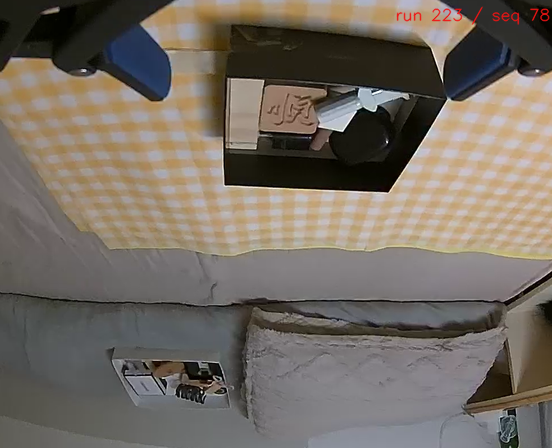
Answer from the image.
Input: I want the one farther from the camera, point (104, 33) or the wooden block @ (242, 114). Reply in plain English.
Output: My answer is the wooden block @ (242, 114).
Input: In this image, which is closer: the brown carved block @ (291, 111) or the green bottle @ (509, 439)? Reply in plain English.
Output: Closer: the brown carved block
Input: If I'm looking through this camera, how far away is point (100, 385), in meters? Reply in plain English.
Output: Estimated at 1.235m.
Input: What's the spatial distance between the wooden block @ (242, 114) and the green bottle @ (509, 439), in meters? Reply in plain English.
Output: Looks like 1.458m.
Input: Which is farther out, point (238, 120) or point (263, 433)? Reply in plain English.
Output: Point (263, 433), it's more distant.
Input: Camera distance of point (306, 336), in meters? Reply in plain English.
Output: Maybe 1.051m.
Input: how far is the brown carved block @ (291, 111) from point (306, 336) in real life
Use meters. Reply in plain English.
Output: roughly 0.736m
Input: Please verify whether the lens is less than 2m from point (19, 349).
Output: yes
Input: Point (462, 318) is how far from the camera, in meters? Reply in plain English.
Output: Depth: 1.079m.
